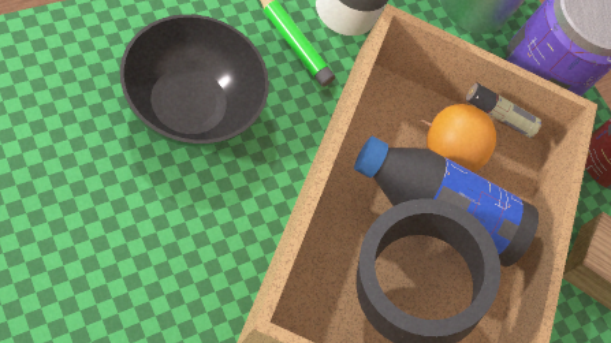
Query: How far does the camera sit from the battery located at (503, 110) (inches)? Number only.
Result: 27.2
Query: Give me the depth of point (144, 0). [inches] Number only.
Result: 28.3
Query: How far does point (194, 90) lie from the point of view of this shot (inches)? Number only.
Result: 27.2
